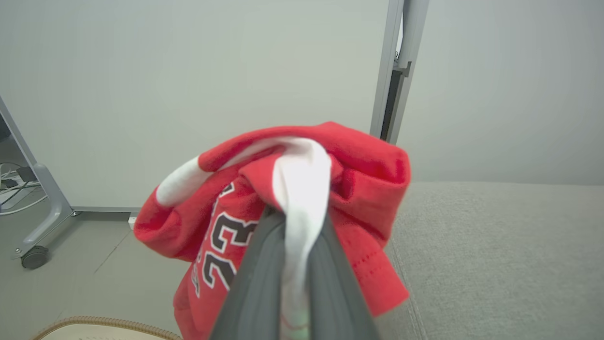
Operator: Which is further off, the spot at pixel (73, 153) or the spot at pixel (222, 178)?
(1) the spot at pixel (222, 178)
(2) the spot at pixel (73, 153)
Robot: (2) the spot at pixel (73, 153)
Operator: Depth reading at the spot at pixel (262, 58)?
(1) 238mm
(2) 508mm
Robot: (2) 508mm
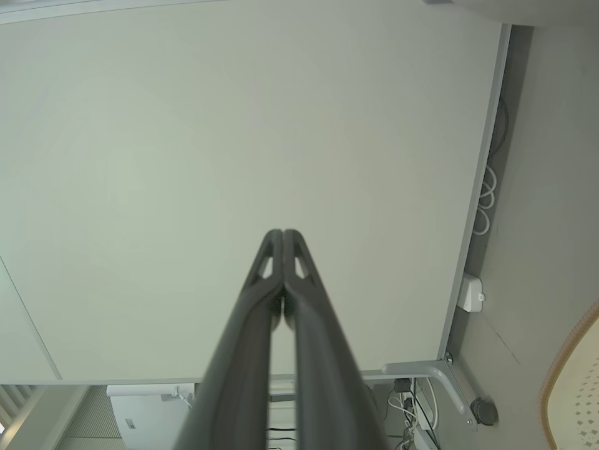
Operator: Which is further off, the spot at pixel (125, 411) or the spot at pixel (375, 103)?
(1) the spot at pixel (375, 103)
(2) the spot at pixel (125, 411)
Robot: (2) the spot at pixel (125, 411)
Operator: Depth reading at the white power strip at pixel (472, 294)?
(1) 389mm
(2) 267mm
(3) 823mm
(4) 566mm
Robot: (3) 823mm
